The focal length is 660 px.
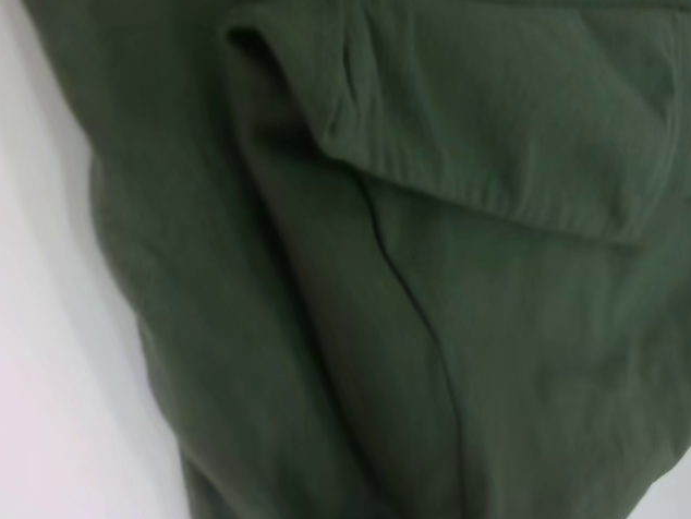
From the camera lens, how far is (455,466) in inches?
7.84

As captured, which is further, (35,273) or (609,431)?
(609,431)

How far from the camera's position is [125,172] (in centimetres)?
13.2

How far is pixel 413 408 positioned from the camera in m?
0.18

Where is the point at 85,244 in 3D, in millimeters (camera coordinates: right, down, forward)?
(-51, -3, 131)

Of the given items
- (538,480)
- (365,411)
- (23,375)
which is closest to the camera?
(23,375)

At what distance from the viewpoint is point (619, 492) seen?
0.27 metres

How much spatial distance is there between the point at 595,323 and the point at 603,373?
2.2 cm

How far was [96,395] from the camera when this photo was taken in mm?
134

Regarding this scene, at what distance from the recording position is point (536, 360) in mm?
235

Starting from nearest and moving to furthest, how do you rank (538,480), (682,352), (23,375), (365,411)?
(23,375) < (365,411) < (538,480) < (682,352)

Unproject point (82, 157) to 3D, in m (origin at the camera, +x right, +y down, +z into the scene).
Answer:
(-0.050, -0.020, 0.128)

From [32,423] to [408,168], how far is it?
0.337 ft

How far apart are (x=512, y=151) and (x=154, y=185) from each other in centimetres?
11.5

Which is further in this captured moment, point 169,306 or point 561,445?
point 561,445

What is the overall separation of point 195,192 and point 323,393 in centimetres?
6.1

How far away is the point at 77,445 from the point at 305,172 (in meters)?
0.08

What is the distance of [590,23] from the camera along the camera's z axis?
23.5 centimetres

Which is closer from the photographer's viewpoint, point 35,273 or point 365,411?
point 35,273

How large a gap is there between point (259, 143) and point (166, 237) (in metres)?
0.03

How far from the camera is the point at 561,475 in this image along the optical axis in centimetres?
24.3

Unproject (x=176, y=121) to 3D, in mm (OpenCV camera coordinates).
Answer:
(-35, -29, 138)

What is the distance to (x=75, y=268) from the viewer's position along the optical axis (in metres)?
0.13
